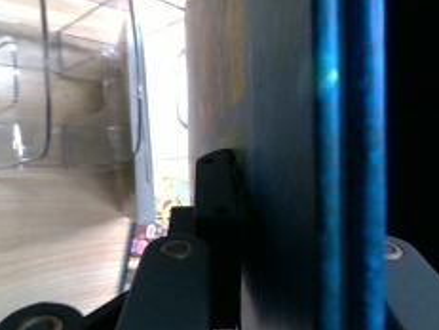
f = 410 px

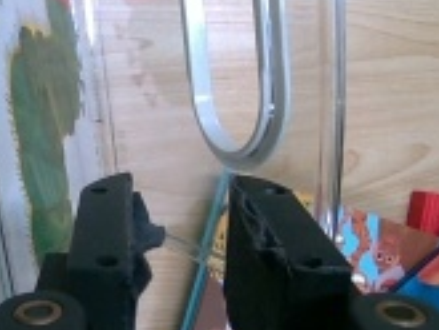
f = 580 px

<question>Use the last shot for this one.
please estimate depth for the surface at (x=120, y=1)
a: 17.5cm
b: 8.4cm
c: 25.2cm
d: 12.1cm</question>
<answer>c: 25.2cm</answer>
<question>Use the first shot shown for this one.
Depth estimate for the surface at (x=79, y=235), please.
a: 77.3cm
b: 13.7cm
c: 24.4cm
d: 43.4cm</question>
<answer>d: 43.4cm</answer>
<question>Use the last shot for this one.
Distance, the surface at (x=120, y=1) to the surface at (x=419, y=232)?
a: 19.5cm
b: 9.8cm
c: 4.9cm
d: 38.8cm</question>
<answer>a: 19.5cm</answer>
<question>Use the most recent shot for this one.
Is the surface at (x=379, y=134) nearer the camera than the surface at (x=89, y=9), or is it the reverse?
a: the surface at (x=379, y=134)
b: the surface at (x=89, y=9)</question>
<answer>b: the surface at (x=89, y=9)</answer>
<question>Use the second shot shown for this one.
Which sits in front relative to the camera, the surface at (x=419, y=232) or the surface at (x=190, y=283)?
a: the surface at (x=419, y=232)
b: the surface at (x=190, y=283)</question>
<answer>b: the surface at (x=190, y=283)</answer>
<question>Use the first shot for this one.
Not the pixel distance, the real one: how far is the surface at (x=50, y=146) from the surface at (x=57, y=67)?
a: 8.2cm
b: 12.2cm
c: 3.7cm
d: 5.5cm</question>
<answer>a: 8.2cm</answer>
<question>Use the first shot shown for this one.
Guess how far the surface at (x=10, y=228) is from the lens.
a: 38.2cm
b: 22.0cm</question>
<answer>a: 38.2cm</answer>
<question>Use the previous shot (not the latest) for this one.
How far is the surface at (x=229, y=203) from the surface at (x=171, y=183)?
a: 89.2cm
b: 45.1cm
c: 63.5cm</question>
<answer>b: 45.1cm</answer>
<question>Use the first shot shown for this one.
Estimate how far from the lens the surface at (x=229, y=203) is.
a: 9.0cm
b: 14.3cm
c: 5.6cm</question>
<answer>a: 9.0cm</answer>
